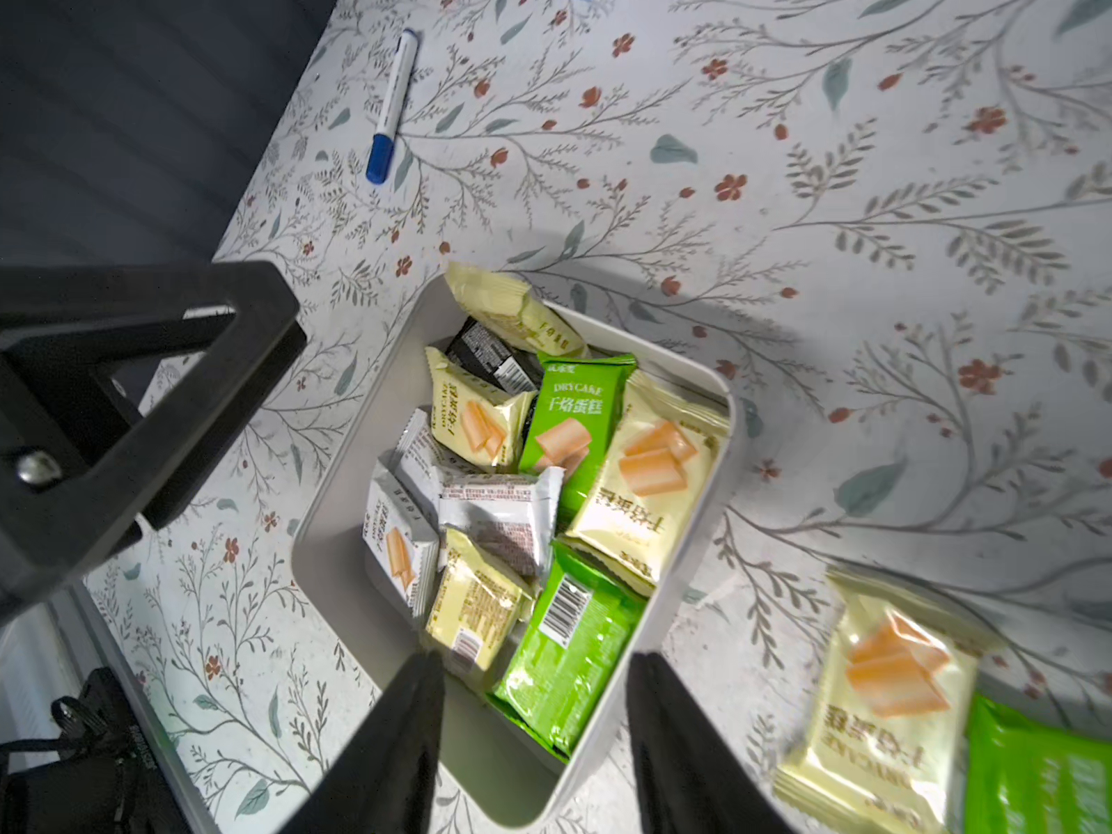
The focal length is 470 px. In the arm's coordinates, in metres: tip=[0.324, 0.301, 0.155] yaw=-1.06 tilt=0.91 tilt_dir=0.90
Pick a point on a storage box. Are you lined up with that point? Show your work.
Storage box: pixel (520, 784)
Going straight down, the gripper lands at: (677, 631)
Gap right in the image ≈ -0.066 m
Gap up in the image ≈ -0.057 m
Image right, in the arm's axes = (cos(yaw), sin(yaw)) = (cos(-1.06), sin(-1.06)) = (0.489, -0.872)
Image up, in the arm's axes = (-sin(yaw), cos(yaw)) = (0.872, 0.489)
Move = gap right × image right + gap up × image up = -0.066 × (0.489, -0.872) + (-0.057) × (0.872, 0.489) = (-0.082, 0.030) m
New position = tip + move = (0.324, 0.301) + (-0.082, 0.030) = (0.242, 0.331) m
Length of the move = √((-0.082)² + 0.030²) = 0.087 m
Lined up (within 0.02 m)? 0.087 ≥ 0.02, so no
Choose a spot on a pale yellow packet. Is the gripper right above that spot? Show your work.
Pale yellow packet: pixel (631, 520)
Going straight down, the gripper lands at: (677, 631)
Gap right in the image ≈ -0.009 m
Gap up in the image ≈ 0.043 m
Image right, in the arm's axes = (cos(yaw), sin(yaw)) = (cos(-1.06), sin(-1.06)) = (0.489, -0.872)
Image up, in the arm's axes = (-sin(yaw), cos(yaw)) = (0.872, 0.489)
Move = gap right × image right + gap up × image up = -0.009 × (0.489, -0.872) + 0.043 × (0.872, 0.489) = (0.033, 0.029) m
New position = tip + move = (0.324, 0.301) + (0.033, 0.029) = (0.357, 0.330) m
Length of the move = √(0.033² + 0.029²) = 0.044 m
Lined up (within 0.02 m)? 0.044 ≥ 0.02, so no
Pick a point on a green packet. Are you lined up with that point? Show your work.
Green packet: pixel (585, 616)
Going straight down, the gripper lands at: (677, 631)
Gap right in the image ≈ -0.032 m
Gap up in the image ≈ 0.006 m
Image right, in the arm's axes = (cos(yaw), sin(yaw)) = (cos(-1.06), sin(-1.06)) = (0.489, -0.872)
Image up, in the arm's axes = (-sin(yaw), cos(yaw)) = (0.872, 0.489)
Move = gap right × image right + gap up × image up = -0.032 × (0.489, -0.872) + 0.006 × (0.872, 0.489) = (-0.010, 0.031) m
New position = tip + move = (0.324, 0.301) + (-0.010, 0.031) = (0.314, 0.332) m
Length of the move = √((-0.010)² + 0.031²) = 0.033 m
Lined up (within 0.02 m)? 0.033 ≥ 0.02, so no
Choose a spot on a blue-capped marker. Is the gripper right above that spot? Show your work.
Blue-capped marker: pixel (381, 152)
Going straight down, the gripper lands at: (677, 631)
Gap right in the image ≈ -0.216 m
Gap up in the image ≈ 0.350 m
Image right, in the arm's axes = (cos(yaw), sin(yaw)) = (cos(-1.06), sin(-1.06)) = (0.489, -0.872)
Image up, in the arm's axes = (-sin(yaw), cos(yaw)) = (0.872, 0.489)
Move = gap right × image right + gap up × image up = -0.216 × (0.489, -0.872) + 0.350 × (0.872, 0.489) = (0.200, 0.360) m
New position = tip + move = (0.324, 0.301) + (0.200, 0.360) = (0.524, 0.661) m
Length of the move = √(0.200² + 0.360²) = 0.412 m
Lined up (within 0.02 m)? 0.412 ≥ 0.02, so no
